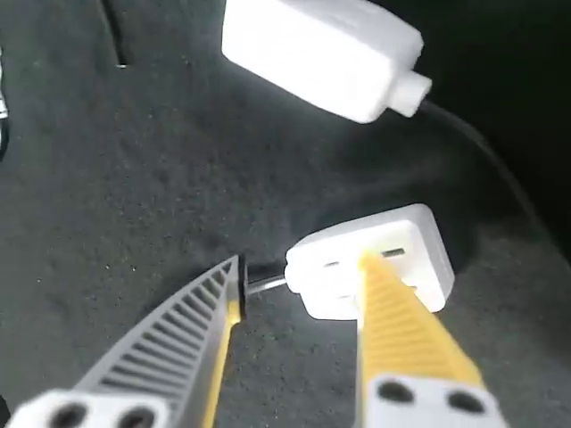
**What's the z-distance of the spot at pixel column 90, row 61 from the camera? Round it.**
19 centimeters

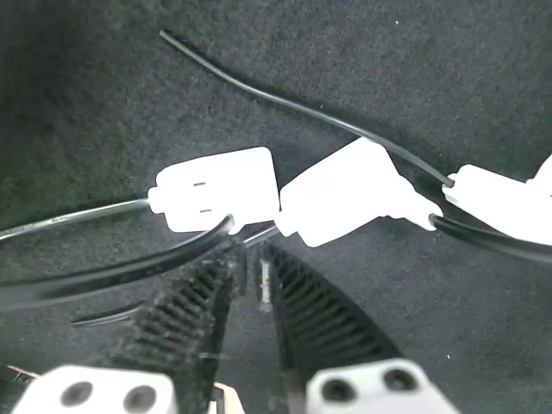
**What's the z-distance of the spot at pixel column 20, row 347 from the camera? Round it.**
22 centimeters

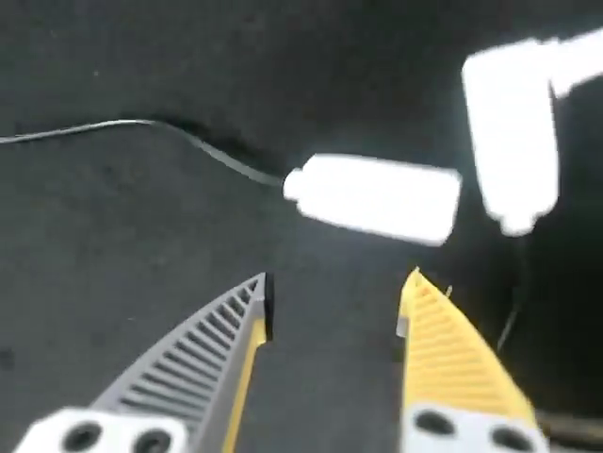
**What's the z-distance of the spot at pixel column 234, row 209 from the camera? Round it.**
18 centimeters

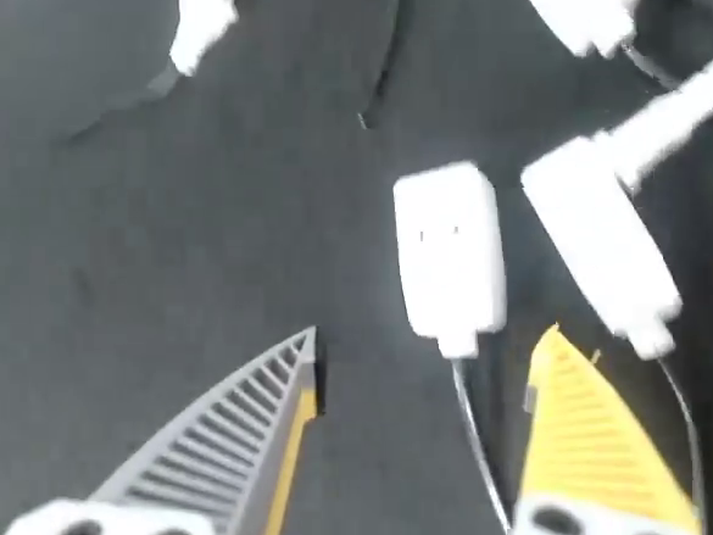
**What's the z-distance of the spot at pixel column 599, row 306 from the camera? Round it.**
15 centimeters

